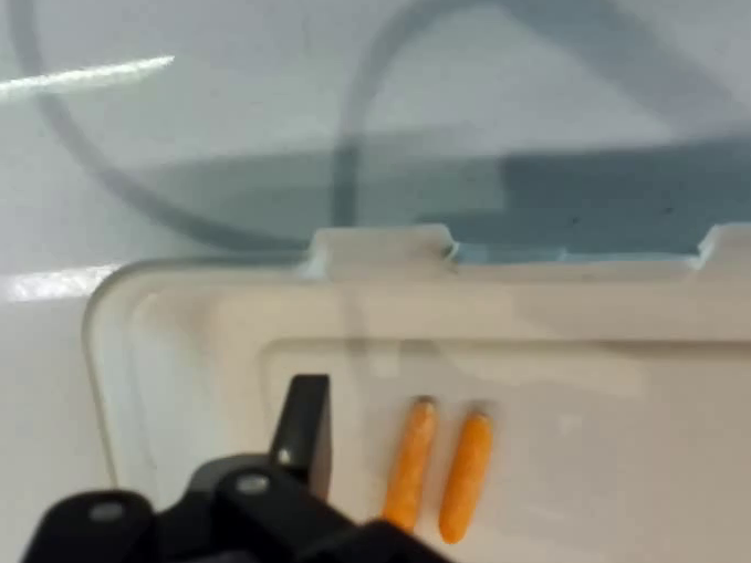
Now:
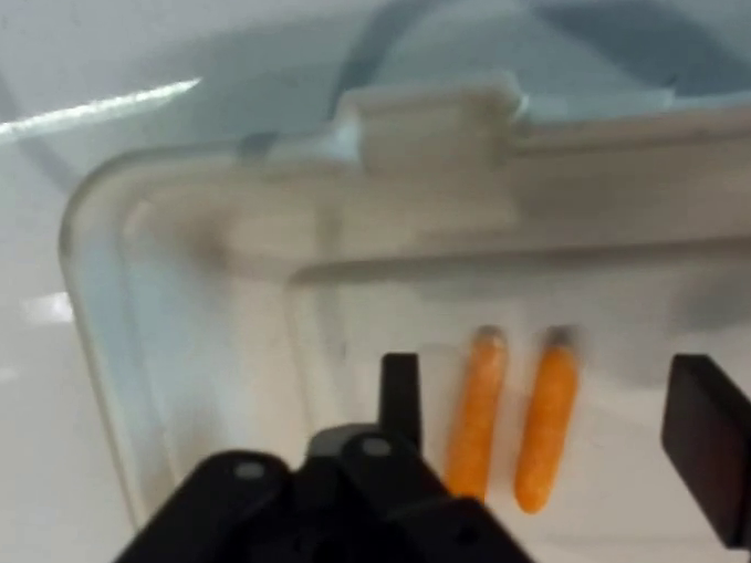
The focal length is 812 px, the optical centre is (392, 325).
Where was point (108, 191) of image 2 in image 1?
[126, 290]
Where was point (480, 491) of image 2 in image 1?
[411, 525]
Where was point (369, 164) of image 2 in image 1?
[335, 280]
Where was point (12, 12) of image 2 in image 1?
[48, 130]
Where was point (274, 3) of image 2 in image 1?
[265, 141]
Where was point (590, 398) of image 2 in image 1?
[502, 456]
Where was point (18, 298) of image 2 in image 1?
[33, 349]
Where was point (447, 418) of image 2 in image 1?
[388, 464]
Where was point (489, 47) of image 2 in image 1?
[434, 186]
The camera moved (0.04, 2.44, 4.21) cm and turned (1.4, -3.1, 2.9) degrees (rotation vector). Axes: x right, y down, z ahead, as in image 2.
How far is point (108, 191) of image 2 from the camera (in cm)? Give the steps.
Same point in image 1: (126, 290)
Lens distortion: small
Without the rotation = (126, 290) rotated by (-1.4, 3.1, -2.9) degrees = (173, 322)
Parallax in y = 322 − 191 = 131 px
Pixels from centre = 322 − 325 = -3 px
Depth = (focal length × move down − pixels from centre × move ahead) ÷ parallax = (812 × 2.44 − (-3) × 4.21) ÷ 131 = (1981.28 − (-12.63)) ÷ 131 = 1993.91 ÷ 131 = 15.2 cm
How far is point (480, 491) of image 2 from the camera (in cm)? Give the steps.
Same point in image 1: (411, 525)
Lens distortion: small
Without the rotation = (411, 525) rotated by (-1.4, 3.1, -2.9) degrees = (466, 544)
Parallax in y = 544 − 491 = 53 px
Pixels from centre = 544 − 325 = 219 px
Depth = (focal length × move down − pixels from centre × move ahead) ÷ parallax = (812 × 2.44 − 219 × 4.21) ÷ 53 = (1981.28 − 921.99) ÷ 53 = 1059.29 ÷ 53 = 20.0 cm
